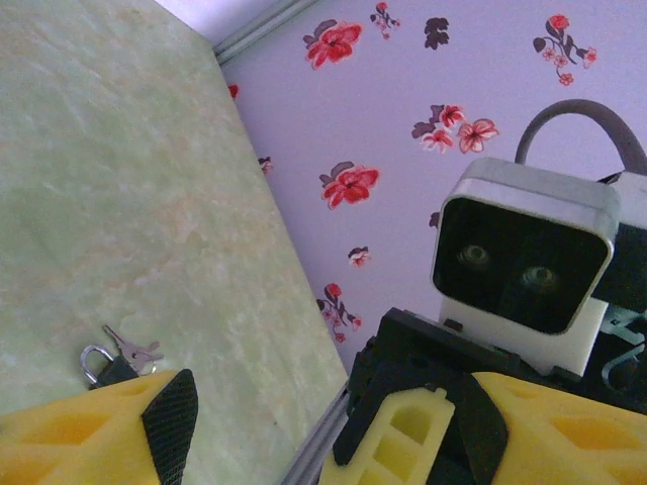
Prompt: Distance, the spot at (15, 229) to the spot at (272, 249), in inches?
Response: About 16 in.

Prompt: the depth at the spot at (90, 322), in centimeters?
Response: Roughly 31 cm from the viewpoint.

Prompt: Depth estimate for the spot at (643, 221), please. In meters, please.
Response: Its depth is about 0.11 m.

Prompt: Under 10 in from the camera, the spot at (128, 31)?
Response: Nope.

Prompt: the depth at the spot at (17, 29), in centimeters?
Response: The camera is 36 cm from the spot at (17, 29).

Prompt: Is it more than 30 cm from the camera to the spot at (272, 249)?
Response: Yep.

